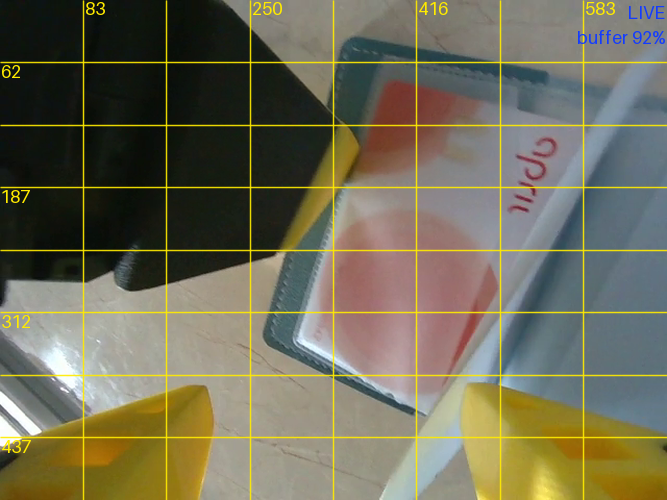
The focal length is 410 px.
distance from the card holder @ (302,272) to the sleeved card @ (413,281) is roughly 1.5 in
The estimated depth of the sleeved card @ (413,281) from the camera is 5.0 in.
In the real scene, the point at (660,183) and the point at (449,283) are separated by 2.2 in, point to point.
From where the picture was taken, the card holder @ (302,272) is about 5.6 in away.
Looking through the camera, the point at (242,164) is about 3.2 in away.
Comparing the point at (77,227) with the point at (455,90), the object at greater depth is the point at (455,90).
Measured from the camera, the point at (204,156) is 2.9 in away.
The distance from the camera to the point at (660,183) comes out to 3.9 in.
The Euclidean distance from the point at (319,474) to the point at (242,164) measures 5.1 in.
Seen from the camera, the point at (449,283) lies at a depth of 4.8 in.
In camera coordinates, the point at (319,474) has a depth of 6.2 in.
